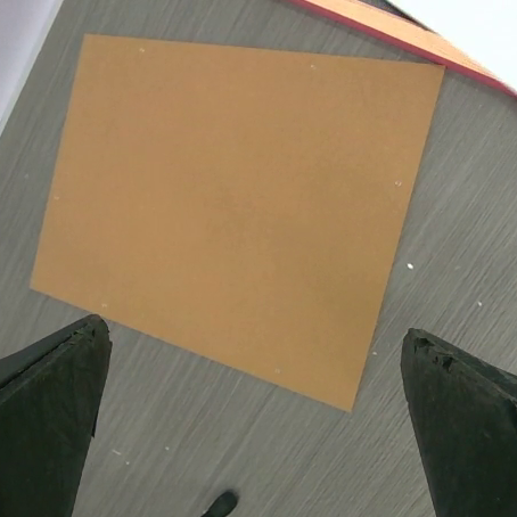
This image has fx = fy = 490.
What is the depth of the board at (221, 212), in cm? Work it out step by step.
True size: about 30.6 cm
Edge pixels: (185, 349), (265, 49)
Size in pixels = sqrt((265 - 185)^2 + (349 - 49)^2) = 310 px
Depth = focal length * true size / size in pixels = 490 * 30.6 / 310 = 48.4 cm
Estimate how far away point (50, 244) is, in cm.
57.7
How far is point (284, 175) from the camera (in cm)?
46.2
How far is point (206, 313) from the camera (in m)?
0.492
